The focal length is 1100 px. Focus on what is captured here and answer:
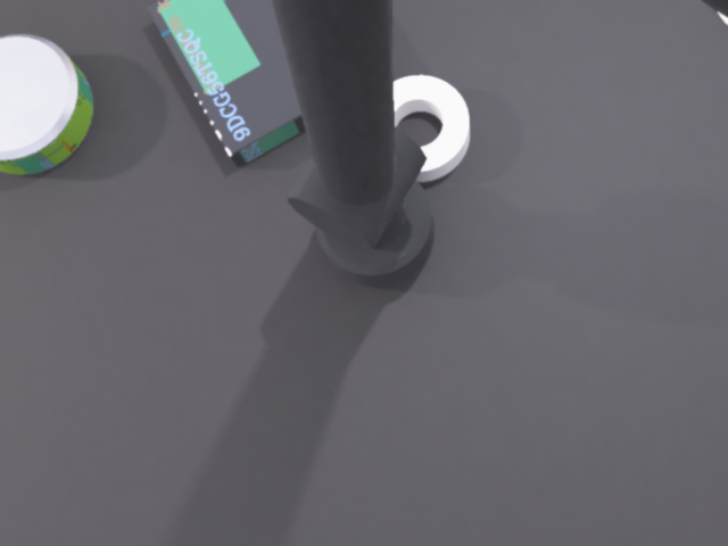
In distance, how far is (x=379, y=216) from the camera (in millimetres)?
558

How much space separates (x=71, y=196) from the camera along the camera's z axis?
0.703 m

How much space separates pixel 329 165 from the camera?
1.624 feet

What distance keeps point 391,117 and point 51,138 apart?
29.4 centimetres

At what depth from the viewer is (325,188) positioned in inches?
21.42

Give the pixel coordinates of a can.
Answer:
(19, 105)

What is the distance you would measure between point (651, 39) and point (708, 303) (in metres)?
0.172

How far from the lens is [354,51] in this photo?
36.7 cm

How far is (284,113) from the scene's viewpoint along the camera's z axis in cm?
67.5

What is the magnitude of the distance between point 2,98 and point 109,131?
0.220 feet

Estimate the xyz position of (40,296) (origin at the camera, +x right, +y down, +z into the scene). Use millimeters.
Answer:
(-201, 14, 688)

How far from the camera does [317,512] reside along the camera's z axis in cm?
63.1

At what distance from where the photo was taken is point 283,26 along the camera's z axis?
0.364 m

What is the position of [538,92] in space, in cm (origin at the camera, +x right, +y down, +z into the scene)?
(10.9, -11.2, 68.0)

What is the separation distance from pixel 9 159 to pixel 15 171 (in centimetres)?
2.0
